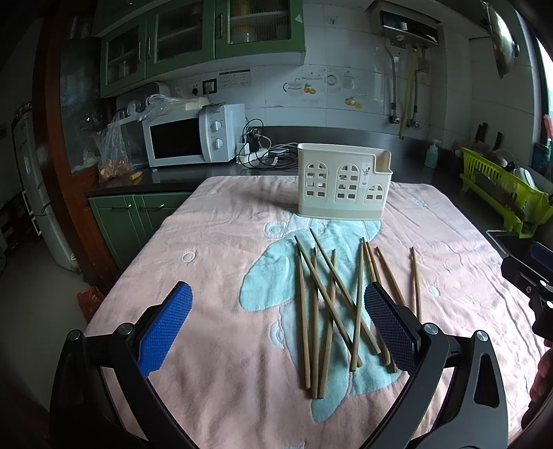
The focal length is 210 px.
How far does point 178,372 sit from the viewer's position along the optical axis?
17.1cm

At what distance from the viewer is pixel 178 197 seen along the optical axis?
2.449 ft

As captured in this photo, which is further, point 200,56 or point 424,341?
point 200,56

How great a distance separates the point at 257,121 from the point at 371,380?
46.78 inches

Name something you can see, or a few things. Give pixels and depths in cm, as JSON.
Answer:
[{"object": "chopsticks", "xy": [330, 305], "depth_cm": 24.4}, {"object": "towel", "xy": [207, 248], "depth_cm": 35.6}, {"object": "utensil holder", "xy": [344, 181], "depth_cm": 39.3}]

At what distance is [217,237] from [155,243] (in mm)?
130

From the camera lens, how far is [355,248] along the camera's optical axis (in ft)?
1.156

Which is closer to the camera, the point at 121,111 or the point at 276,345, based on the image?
the point at 276,345

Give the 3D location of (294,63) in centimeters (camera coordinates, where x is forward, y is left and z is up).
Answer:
(84.3, -7.8, 80.1)

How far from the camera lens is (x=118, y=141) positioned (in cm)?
82.5

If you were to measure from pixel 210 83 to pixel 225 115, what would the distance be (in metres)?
0.462

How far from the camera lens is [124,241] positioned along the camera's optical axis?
912mm

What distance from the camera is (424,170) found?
2.817ft

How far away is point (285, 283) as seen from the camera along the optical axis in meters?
0.294

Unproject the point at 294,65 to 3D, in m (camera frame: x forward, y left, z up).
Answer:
(0.897, -0.082, 0.830)

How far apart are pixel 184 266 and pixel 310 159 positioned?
0.293m

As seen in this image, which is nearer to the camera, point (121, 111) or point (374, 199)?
point (374, 199)

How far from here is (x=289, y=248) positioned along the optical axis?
1.159ft
